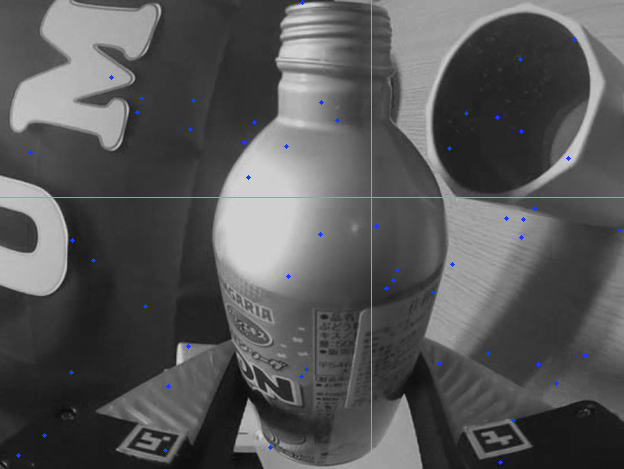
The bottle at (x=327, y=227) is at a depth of 0.077 metres.
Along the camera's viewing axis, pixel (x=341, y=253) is 0.077 metres out.
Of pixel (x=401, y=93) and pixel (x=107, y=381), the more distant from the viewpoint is pixel (x=107, y=381).
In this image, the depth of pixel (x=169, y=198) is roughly 0.713 metres.
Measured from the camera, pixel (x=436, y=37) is 0.334 metres away.
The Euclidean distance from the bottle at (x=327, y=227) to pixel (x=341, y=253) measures 0.007 metres.
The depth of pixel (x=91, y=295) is 0.684 metres.
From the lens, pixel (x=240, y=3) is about 0.673 metres away.
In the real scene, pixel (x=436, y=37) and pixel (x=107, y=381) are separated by 0.969 metres, point to point.
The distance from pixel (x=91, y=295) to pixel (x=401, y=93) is 0.725 metres.
